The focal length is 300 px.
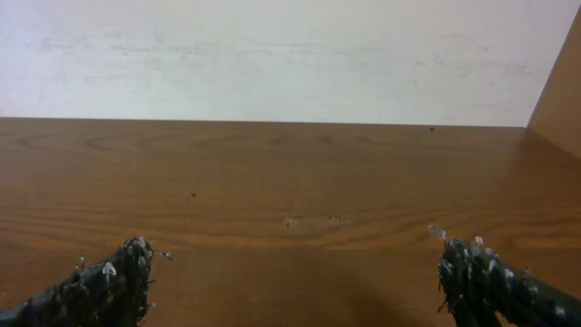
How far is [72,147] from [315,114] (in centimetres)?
44.4

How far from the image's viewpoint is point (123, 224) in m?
0.345

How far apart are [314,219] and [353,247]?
0.198ft

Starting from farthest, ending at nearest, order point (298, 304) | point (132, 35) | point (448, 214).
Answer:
point (132, 35)
point (448, 214)
point (298, 304)

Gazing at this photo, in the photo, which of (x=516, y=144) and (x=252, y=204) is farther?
(x=516, y=144)

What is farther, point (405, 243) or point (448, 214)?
point (448, 214)

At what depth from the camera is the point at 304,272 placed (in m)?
0.298

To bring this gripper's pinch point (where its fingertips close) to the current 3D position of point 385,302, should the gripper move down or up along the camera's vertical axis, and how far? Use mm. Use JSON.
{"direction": "down", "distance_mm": 95}

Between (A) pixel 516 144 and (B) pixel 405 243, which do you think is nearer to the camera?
(B) pixel 405 243

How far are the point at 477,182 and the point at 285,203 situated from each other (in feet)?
0.996

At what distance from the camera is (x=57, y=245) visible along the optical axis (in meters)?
0.313

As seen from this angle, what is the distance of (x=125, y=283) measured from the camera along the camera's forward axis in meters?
0.083

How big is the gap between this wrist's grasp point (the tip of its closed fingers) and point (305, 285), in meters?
0.208

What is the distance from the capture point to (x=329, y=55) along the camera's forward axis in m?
0.554

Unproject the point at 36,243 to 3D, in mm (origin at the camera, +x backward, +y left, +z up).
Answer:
(-314, 270, -88)

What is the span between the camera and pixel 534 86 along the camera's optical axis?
0.606 m

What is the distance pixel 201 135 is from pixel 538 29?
2.191ft

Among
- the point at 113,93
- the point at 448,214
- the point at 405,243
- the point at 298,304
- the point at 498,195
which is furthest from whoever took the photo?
the point at 113,93

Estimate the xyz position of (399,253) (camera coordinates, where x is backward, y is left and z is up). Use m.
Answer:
(-0.323, -0.124, -0.101)

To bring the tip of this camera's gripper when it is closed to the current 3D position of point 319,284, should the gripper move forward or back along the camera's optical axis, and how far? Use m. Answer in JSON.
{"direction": "forward", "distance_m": 0.191}

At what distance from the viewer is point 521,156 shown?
0.535 m

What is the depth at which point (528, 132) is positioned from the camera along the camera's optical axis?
632mm

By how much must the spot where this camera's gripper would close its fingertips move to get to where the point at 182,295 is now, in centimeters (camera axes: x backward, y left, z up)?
(-17.5, 9.6, -8.8)

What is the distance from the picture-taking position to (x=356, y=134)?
582mm

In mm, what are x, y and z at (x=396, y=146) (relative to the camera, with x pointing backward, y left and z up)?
(-546, -201, 28)

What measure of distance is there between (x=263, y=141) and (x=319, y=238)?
0.827 ft

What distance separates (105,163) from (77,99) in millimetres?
220
